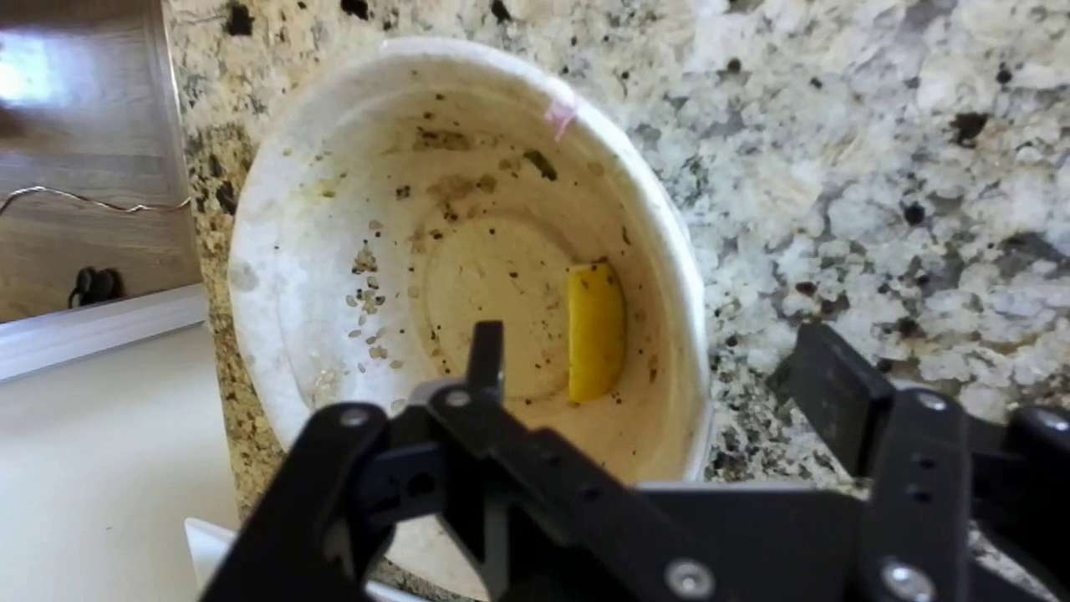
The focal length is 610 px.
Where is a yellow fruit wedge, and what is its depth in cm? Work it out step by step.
Pixel: (596, 295)
Endpoints: (597, 262), (597, 397)
Size in pixels = 397 - 262 = 135 px
Real size ≈ 5.3 cm
Distance from the camera = focal length · real size / size in pixels = 610 · 5.3 / 135 = 23.9 cm
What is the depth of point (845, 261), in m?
0.209
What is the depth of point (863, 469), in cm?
14.2
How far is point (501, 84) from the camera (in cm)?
18.0
